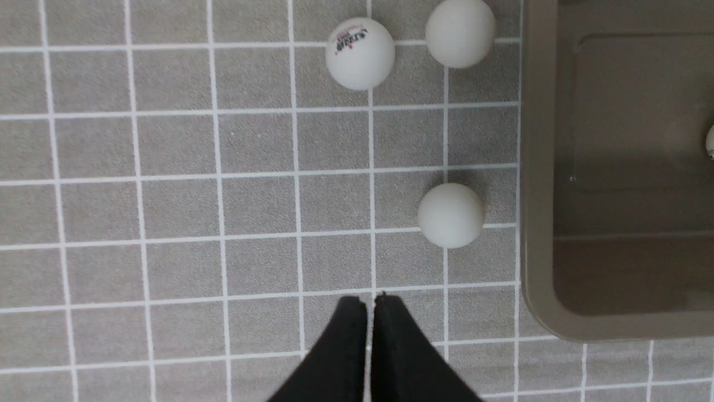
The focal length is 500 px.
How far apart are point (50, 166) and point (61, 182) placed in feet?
0.04

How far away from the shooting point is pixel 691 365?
14.24 inches

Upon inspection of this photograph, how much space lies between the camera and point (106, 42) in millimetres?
298

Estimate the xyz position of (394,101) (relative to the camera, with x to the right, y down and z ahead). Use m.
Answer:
(0.022, -0.066, 0.316)

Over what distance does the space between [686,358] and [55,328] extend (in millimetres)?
426

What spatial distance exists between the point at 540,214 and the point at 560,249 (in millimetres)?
100

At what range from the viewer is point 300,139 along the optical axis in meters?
0.31

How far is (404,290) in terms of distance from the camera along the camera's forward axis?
33.1cm

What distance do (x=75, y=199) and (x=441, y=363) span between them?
0.29m

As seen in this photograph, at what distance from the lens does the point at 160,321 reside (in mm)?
319

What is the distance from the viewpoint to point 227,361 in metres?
0.33

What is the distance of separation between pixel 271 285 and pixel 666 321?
8.59 inches

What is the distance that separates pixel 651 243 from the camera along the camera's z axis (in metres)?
0.33

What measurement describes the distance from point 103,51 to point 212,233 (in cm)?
12.4

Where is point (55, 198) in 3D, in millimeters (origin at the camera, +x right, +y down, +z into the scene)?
(-185, -5, 307)

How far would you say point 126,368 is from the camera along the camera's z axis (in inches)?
12.67

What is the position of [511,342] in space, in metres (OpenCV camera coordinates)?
(0.103, 0.092, 0.343)

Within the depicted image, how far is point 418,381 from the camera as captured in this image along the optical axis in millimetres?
79
